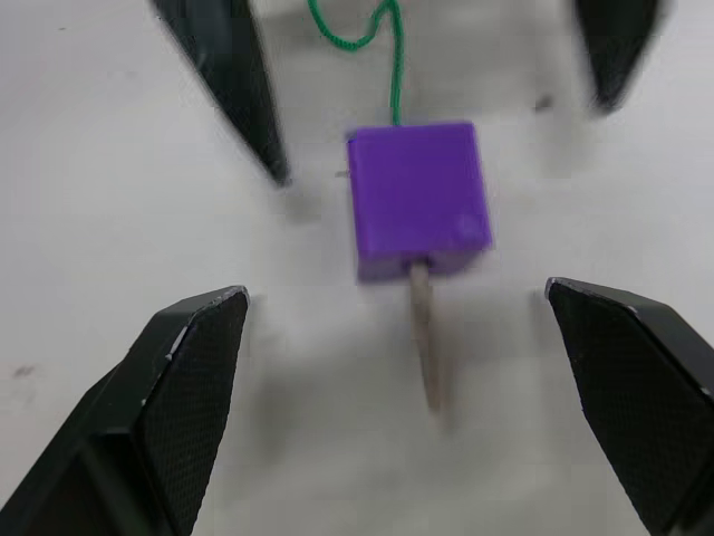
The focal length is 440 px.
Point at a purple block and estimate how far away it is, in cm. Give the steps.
Position in the image: (415, 175)
Opposite edges: (414, 126), (425, 259)
Size in pixels = √((425 − 414)² + (259 − 126)²) = 133 px
Real size ≈ 2.9 cm
Distance from the camera = focal length × real size ÷ size in pixels = 440 × 2.9 ÷ 133 = 9.6 cm
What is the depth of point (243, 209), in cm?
10.9
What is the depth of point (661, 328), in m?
0.068
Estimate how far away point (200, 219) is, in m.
0.108
